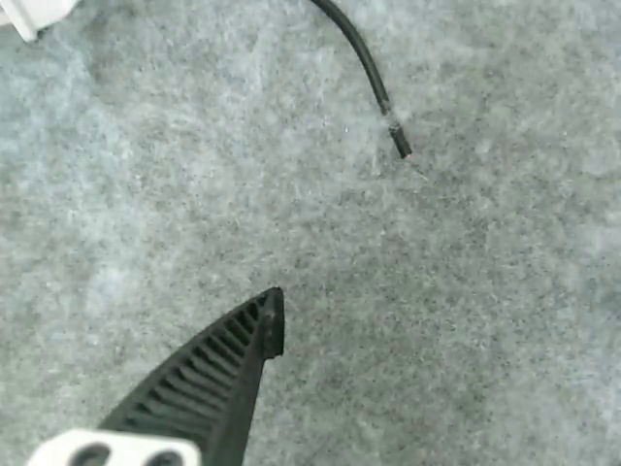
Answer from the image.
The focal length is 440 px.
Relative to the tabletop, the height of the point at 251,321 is 24 millimeters.
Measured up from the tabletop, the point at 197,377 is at 43 millimeters.
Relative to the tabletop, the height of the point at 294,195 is 0 millimeters.
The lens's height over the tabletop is 140 millimeters.
